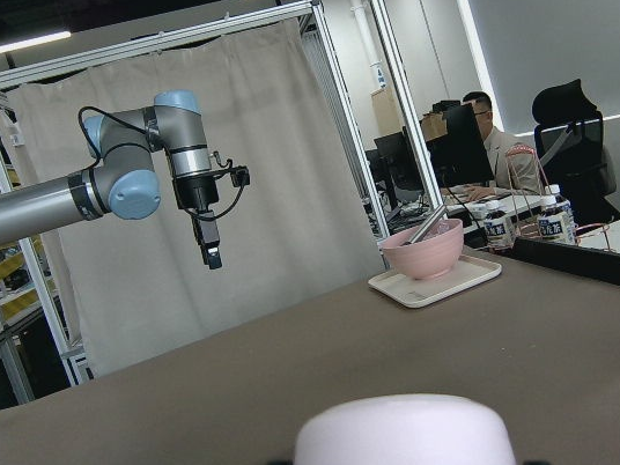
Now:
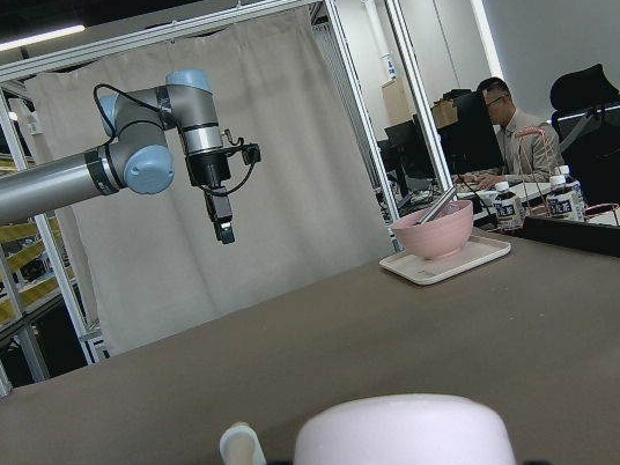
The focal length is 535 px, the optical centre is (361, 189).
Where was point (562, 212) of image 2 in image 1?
[553, 233]
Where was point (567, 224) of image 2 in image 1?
[558, 247]
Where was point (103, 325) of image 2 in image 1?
[86, 342]
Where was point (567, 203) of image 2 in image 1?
[558, 224]
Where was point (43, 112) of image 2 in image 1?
[25, 124]
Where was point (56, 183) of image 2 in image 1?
[33, 207]
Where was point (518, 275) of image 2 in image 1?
[510, 300]
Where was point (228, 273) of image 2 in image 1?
[214, 288]
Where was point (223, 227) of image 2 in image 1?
[210, 252]
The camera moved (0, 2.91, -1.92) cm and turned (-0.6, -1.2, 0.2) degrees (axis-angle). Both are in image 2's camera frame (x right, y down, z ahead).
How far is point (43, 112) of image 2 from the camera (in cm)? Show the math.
Same point in image 1: (25, 124)
Lens distortion: small
With the camera's turn undone = (25, 124) rotated by (0.6, 1.2, -0.2) degrees = (40, 120)
Shift in y = 120 − 112 = 8 px, too small to triangulate
Estimated depth ≈ 182.5 cm
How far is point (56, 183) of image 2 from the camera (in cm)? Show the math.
Same point in image 1: (33, 207)
Lens distortion: small
With the camera's turn undone = (33, 207) rotated by (0.6, 1.2, -0.2) degrees = (48, 202)
Shift in y = 202 − 183 = 19 px
Pixels from centre = 202 − 189 = 13 px
Depth = (focal length × move down − pixels from centre × move ahead) ÷ shift = (535 × 2.91 − 13 × (-1.92)) ÷ 19 = (1556.85 − (-24.96)) ÷ 19 = 1581.81 ÷ 19 = 83.3 cm
